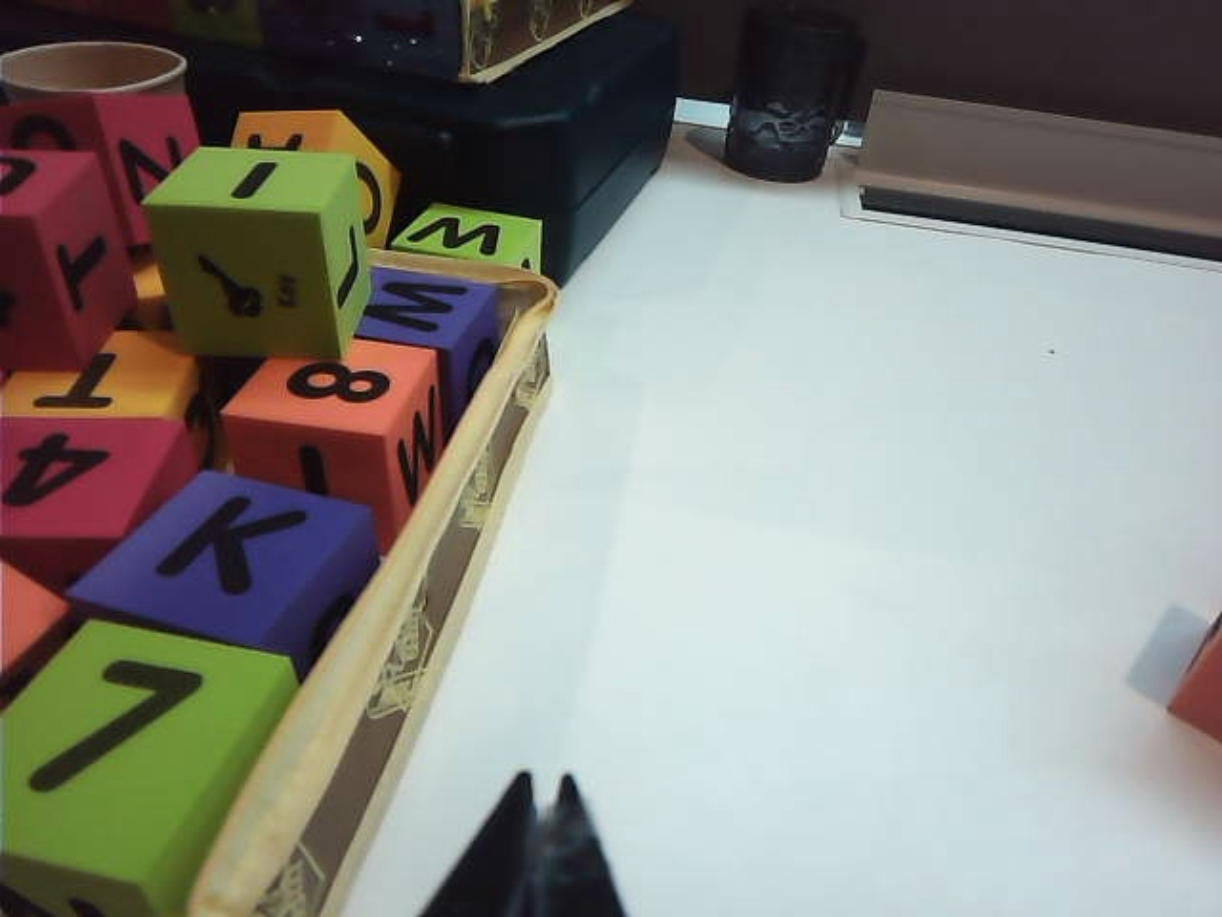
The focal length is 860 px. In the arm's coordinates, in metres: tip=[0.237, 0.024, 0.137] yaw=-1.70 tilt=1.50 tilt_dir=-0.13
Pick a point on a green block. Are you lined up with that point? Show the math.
Green block: pixel (258, 251)
Going straight down, the gripper lands: below the image
Offset right in the image ≈ -0.105 m
Offset up in the image ≈ 0.195 m
Image right, in the arm's axes = (cos(yaw), sin(yaw)) = (cos(-1.70), sin(-1.70)) = (-0.129, -0.992)
Image up, in the arm's axes = (-sin(yaw), cos(yaw)) = (0.992, -0.129)
Move = offset right × image right + offset up × image up = -0.105 × (-0.129, -0.992) + 0.195 × (0.992, -0.129) = (0.207, 0.079) m
Target = tip + move = (0.237, 0.024) + (0.207, 0.079) = (0.444, 0.103) m
Distance to move = √(0.207² + 0.079²) = 0.222 m
Lined up (within 0.02 m)? 0.222 ≥ 0.02, so no
